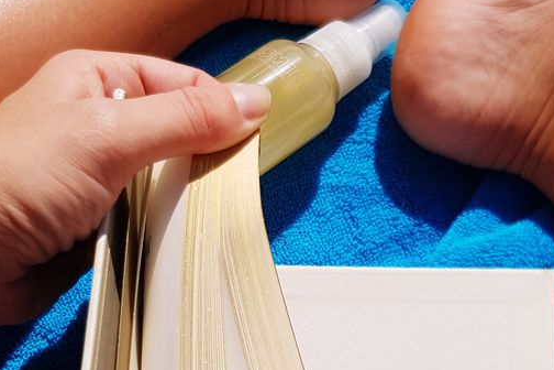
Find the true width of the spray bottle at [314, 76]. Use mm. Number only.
34
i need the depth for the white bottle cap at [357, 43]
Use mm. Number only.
559
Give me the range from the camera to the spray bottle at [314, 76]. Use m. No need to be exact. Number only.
0.54
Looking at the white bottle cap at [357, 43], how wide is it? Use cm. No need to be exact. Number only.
2
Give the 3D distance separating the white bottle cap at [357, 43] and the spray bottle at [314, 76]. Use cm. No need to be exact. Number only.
3
